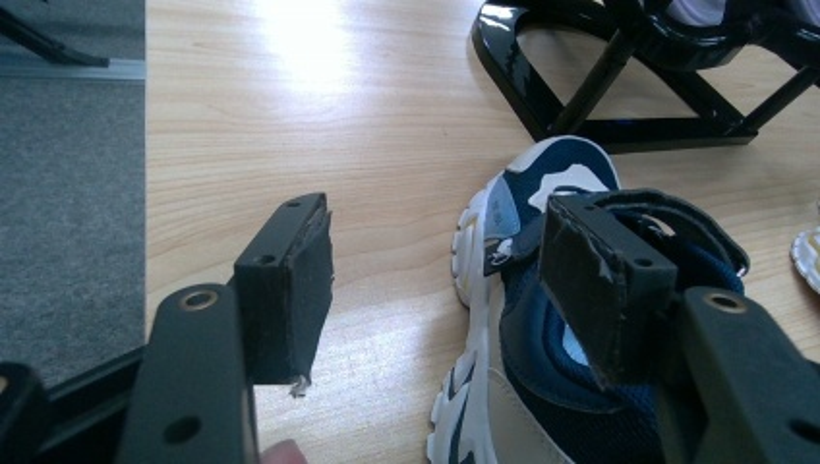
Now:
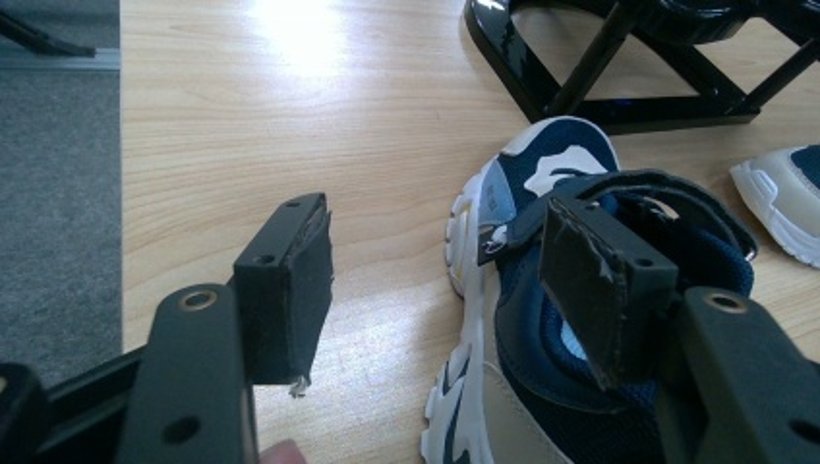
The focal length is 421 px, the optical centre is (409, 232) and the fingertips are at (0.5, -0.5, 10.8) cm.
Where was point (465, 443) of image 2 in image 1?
[470, 445]
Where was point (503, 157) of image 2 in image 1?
[509, 174]
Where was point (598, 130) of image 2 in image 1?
[600, 150]
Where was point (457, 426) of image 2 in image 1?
[462, 428]
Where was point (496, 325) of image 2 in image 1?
[501, 333]
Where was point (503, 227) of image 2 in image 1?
[508, 240]
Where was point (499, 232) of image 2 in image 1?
[504, 246]
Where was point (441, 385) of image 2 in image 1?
[447, 391]
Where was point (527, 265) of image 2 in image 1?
[531, 276]
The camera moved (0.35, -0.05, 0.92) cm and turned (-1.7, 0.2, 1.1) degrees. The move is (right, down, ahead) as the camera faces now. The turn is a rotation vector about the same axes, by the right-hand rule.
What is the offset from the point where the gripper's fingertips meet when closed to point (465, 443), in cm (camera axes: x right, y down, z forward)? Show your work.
Same point in image 1: (470, 445)
Lens distortion: small
Corrected for the turn = (470, 445) rotated by (1.7, -0.2, -1.1) degrees = (472, 428)
Disparity in y = 428 - 443 = -15 px
Pixels from centre = 428 - 232 = 196 px
Depth = (focal length * move down - pixels from centre * move ahead) / disparity = (421 * (-0.05) - 196 * 0.92) / (-15) = (-21.05 - 180.32) / (-15) = -201.37 / (-15) = 13.4 cm
Right of the camera = (x - centre x) * depth / focal length = (465 - 409) * 13.4 / 421 = 1.8 cm
Down from the camera = (y - centre y) * depth / focal length = (443 - 232) * 13.4 / 421 = 6.7 cm
From the fingertips = (right, down, depth) - fingertips = (1.8, 6.7, 13.4) - (0.5, -0.5, 10.8) = (1.3, 7.2, 2.6) cm
Would closing now pinch that exact spot? no
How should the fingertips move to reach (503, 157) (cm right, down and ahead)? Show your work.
Same point in image 1: (509, 174)
Lens distortion: small
Corrected for the turn = (509, 174) rotated by (1.7, -0.2, -1.1) degrees = (507, 159)
Disparity in x = 507 - 503 = 4 px, too small to triangulate
Estimated depth ~ 21.6 cm
Right of the camera = (x - centre x) * depth / focal length = (503 - 409) * 21.6 / 421 = 4.8 cm
Down from the camera = (y - centre y) * depth / focal length = (157 - 232) * 21.6 / 421 = -3.8 cm
From the fingertips = (right, down, depth) - fingertips = (4.8, -3.8, 21.6) - (0.5, -0.5, 10.8) = (4.3, -3.3, 10.8) cm
Would closing now pinch that exact spot? no
